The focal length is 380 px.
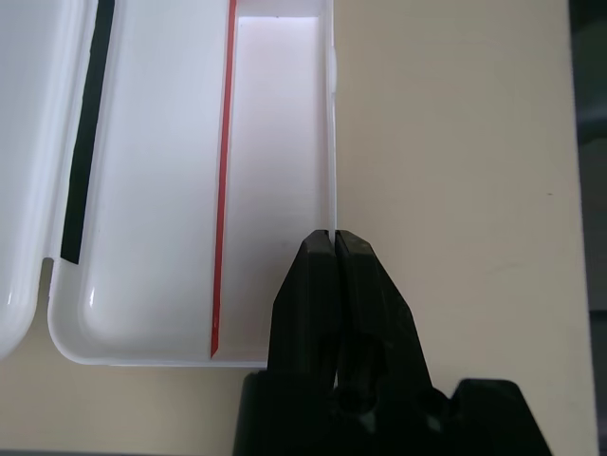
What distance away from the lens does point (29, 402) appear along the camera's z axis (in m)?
0.127

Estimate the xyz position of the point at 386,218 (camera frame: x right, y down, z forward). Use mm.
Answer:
(29, -4, 129)

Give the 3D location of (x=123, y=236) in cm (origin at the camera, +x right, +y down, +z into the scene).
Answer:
(-6.0, 0.2, 12.5)

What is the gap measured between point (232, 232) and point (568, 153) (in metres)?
0.118

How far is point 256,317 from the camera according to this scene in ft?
0.402

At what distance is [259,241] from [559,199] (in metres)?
0.102

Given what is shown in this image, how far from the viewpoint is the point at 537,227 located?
123 mm

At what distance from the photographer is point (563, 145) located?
0.420 feet

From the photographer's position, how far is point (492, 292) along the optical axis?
12.0 centimetres

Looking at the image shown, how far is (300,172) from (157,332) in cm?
7.0

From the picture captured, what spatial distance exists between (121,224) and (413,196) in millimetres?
100

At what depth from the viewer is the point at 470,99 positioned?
0.135m

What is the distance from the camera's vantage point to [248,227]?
0.127 metres

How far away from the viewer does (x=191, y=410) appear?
12.1cm
